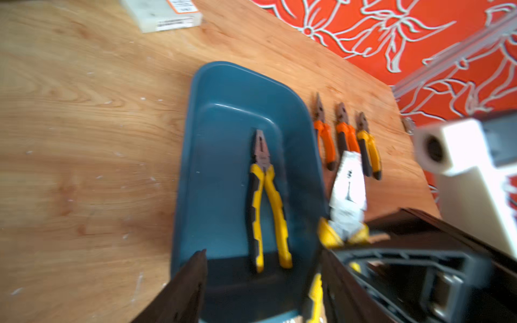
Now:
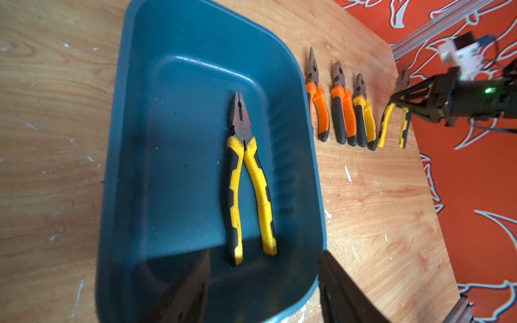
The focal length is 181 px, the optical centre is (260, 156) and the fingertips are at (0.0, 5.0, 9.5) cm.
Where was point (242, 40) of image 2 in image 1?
[264, 92]
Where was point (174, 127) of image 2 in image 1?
[211, 156]
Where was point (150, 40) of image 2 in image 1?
[200, 94]
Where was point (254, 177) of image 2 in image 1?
[272, 198]
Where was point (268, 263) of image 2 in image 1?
[285, 275]
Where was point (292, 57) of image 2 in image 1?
[302, 103]
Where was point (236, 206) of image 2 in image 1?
[258, 221]
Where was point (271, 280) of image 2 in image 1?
[288, 289]
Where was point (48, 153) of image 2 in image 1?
[127, 173]
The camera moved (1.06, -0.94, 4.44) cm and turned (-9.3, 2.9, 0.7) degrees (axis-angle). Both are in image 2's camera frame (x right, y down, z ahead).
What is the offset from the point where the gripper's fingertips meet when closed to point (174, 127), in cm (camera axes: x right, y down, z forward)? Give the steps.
Same point in image 1: (211, 156)
Lens distortion: small
Corrected for the turn = (211, 156) rotated by (9.3, -2.9, -0.7) degrees = (200, 127)
Shift in x = 200 - 174 = 26 px
Pixels from centre = 200 - 260 = -60 px
Depth = (focal length × move right - pixels from centre × move ahead) / shift = (181 × 1.06 - (-60) × 4.44) / 26 = (191.86 - (-266.4)) / 26 = 458.26 / 26 = 17.6 cm
Right of the camera ≈ -8.4 cm
Down from the camera ≈ -2.6 cm
Offset = (right, down, depth) - fingertips = (-8.4, -2.6, 17.6) - (0.0, 5.0, 9.5) = (-8.4, -7.6, 8.1) cm
Between the fingers? no
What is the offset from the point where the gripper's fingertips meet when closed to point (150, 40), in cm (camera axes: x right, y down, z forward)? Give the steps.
Same point in image 1: (200, 94)
Lens distortion: small
Corrected for the turn = (200, 94) rotated by (9.3, -2.9, -0.7) degrees = (184, 58)
Shift in x = 184 - 150 = 34 px
Pixels from centre = 184 - 260 = -76 px
Depth = (focal length × move right - pixels from centre × move ahead) / shift = (181 × 1.06 - (-76) × 4.44) / 34 = (191.86 - (-337.44)) / 34 = 529.3 / 34 = 15.6 cm
Right of the camera ≈ -9.5 cm
Down from the camera ≈ -9.4 cm
Offset = (right, down, depth) - fingertips = (-9.5, -9.4, 15.6) - (0.0, 5.0, 9.5) = (-9.5, -14.4, 6.1) cm
Between the fingers? no
